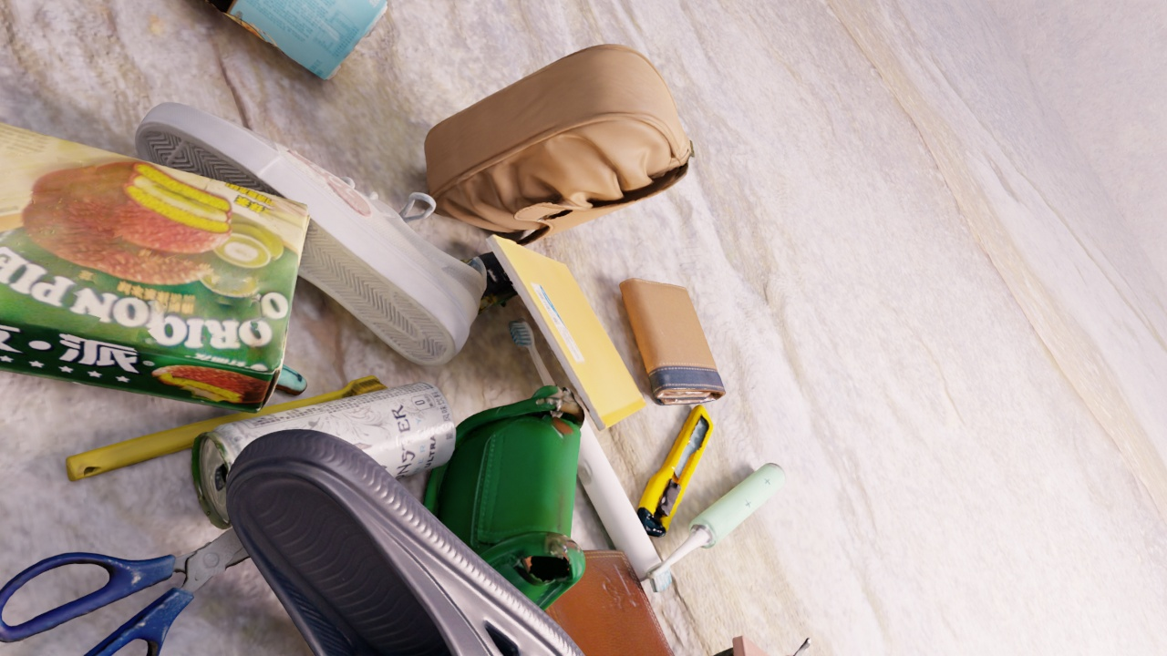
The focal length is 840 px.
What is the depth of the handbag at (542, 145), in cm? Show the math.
Edges: (430, 195), (674, 98)
Real size across the view ≈ 20.2 cm
Size in pixels = √((674 - 430)² + (195 - 98)²) = 263 px
Distance from the camera = focal length · real size / size in pixels = 840 · 20.2 / 263 = 64.5 cm
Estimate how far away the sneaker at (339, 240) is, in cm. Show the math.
Edges: (153, 107), (469, 333)
Real size across the view ≈ 25.9 cm
Size in pixels = √((469 - 153)² + (333 - 107)²) = 388 px
Distance from the camera = focal length · real size / size in pixels = 840 · 25.9 / 388 = 56.1 cm
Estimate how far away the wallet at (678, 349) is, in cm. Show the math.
Edges: (653, 281), (692, 403)
Real size across the view ≈ 11.6 cm
Size in pixels = √((692 - 653)² + (403 - 281)²) = 128 px
Distance from the camera = focal length · real size / size in pixels = 840 · 11.6 / 128 = 76.1 cm
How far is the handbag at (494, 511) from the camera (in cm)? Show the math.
Edges: (544, 386), (544, 610)
Real size across the view ≈ 14.0 cm
Size in pixels = 610 - 386 = 224 px
Distance from the camera = focal length · real size / size in pixels = 840 · 14.0 / 224 = 52.5 cm
